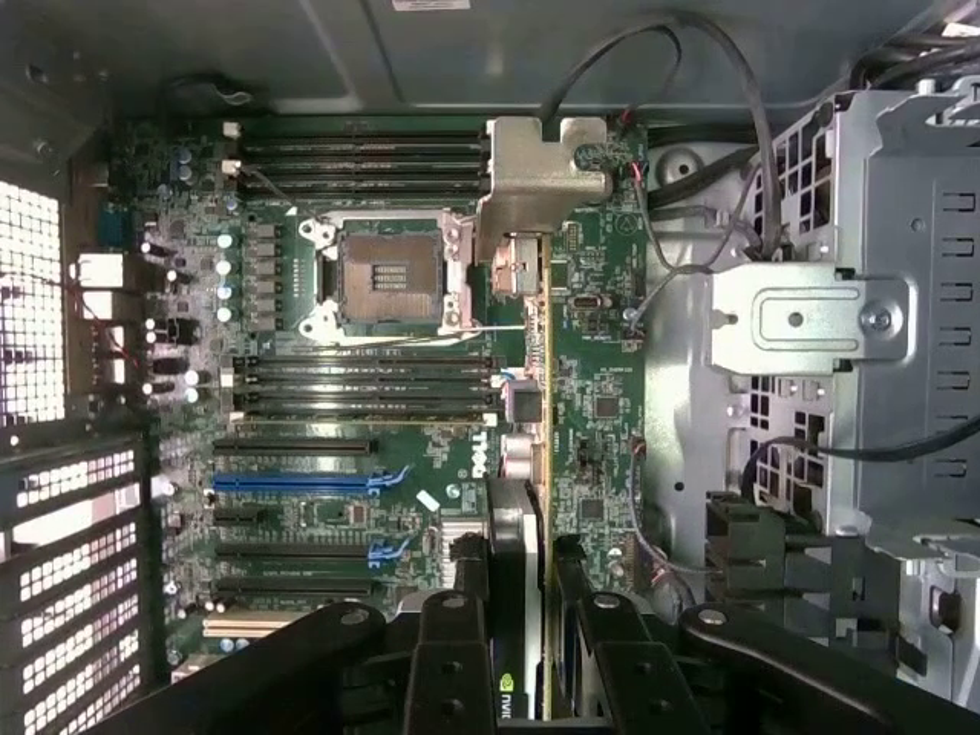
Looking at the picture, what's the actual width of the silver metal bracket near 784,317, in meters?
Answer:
roughly 0.047 m
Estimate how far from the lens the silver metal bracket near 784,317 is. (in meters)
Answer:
roughly 0.257 m
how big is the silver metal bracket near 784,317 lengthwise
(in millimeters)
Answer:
roughly 84 mm
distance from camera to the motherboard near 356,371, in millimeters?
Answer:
roughly 341 mm
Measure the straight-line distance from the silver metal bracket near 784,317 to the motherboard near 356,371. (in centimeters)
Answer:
roughly 22.0 cm
